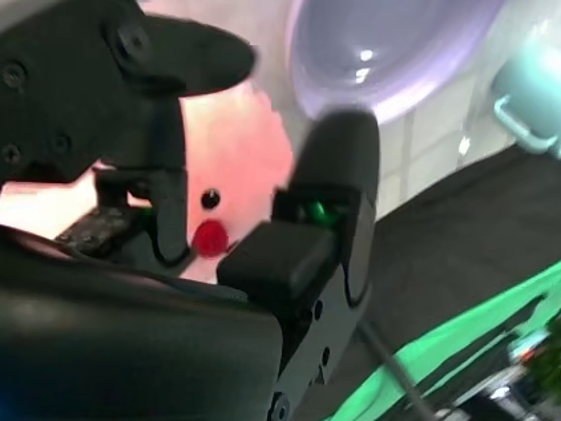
Question: what is distance of the spot at pixel <408, 360> to the camera
Answer: roughly 847mm

Question: From the camera's point of view, is the spot at pixel <440, 352> or the spot at pixel <330, 52> farther away?
Answer: the spot at pixel <440, 352>

Question: Work out whether the spot at pixel <552, 41> or the spot at pixel <531, 187> is the more distant one.
Answer: the spot at pixel <531, 187>

Question: Guess how far the spot at pixel <208, 21> is from the lens.
Answer: roughly 276mm

Question: How much distance separates the camera from the spot at pixel <517, 29>?
Answer: roughly 454mm

Question: Please estimate how far the spot at pixel <517, 29> lies from the spot at pixel <440, 352>.
Answer: roughly 612mm

